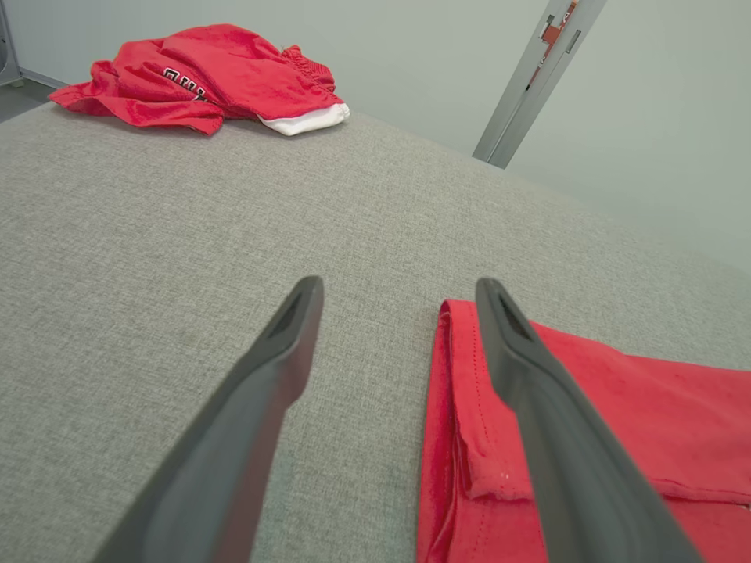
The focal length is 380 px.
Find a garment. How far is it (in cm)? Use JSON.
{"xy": [205, 75], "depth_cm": 29.5}
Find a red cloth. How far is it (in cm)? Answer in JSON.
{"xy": [737, 446], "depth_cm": 20.6}
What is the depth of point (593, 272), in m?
0.316
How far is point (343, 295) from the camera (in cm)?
21.7
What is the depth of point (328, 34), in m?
0.650
